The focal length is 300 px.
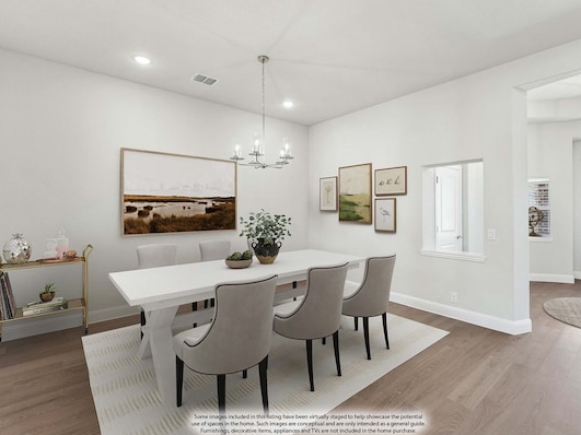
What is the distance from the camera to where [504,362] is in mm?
2484

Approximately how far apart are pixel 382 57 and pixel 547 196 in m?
4.60

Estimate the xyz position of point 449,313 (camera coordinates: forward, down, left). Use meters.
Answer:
(3.56, 1.18, -1.96)

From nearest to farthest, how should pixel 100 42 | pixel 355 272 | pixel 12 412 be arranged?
pixel 12 412 < pixel 100 42 < pixel 355 272

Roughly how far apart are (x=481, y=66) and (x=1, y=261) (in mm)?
5315

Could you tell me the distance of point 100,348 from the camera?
9.74 ft

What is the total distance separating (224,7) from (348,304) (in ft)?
8.72

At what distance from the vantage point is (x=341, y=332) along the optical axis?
322 centimetres

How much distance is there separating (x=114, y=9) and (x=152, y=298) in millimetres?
2278

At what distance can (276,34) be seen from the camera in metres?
2.65

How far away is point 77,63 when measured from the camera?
338cm

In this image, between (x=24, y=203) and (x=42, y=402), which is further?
(x=24, y=203)

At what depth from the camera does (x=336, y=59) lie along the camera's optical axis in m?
3.09

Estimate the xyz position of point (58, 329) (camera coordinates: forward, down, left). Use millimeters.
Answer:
(3420, 1215, 2498)

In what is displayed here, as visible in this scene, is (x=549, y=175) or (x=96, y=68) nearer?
(x=96, y=68)

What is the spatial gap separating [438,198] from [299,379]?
3.41 m

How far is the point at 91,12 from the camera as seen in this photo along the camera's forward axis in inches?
97.4

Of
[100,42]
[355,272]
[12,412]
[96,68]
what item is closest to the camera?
[12,412]

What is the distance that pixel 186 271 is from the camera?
2.64m

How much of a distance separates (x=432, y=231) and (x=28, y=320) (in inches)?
186

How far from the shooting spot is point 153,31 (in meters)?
2.70

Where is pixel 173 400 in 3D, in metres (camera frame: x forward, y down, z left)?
(2.13, 1.26, 0.80)
